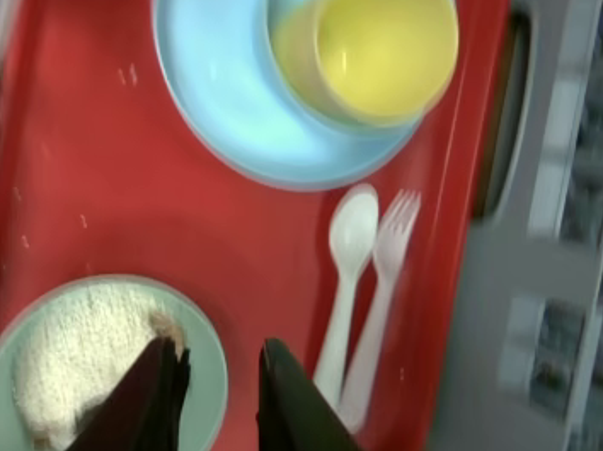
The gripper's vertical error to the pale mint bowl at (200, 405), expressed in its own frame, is 0.178 m down.
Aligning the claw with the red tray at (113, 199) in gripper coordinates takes 0.061 m to the left and 0.079 m down.
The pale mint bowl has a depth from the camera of 0.303 m.
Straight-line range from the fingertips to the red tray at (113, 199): 0.222 m.
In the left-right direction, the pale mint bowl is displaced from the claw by 0.012 m to the left.
